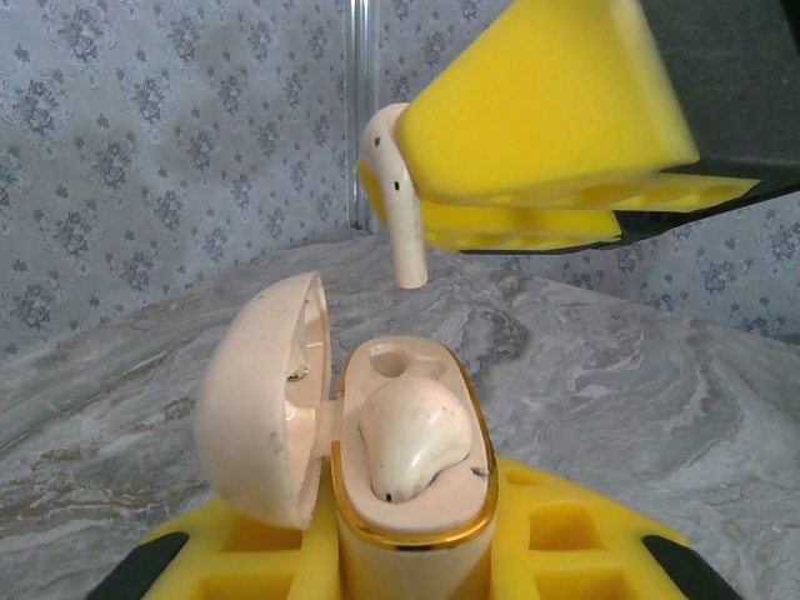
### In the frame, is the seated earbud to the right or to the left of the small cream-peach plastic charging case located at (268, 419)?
Right

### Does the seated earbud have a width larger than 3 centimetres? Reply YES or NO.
NO

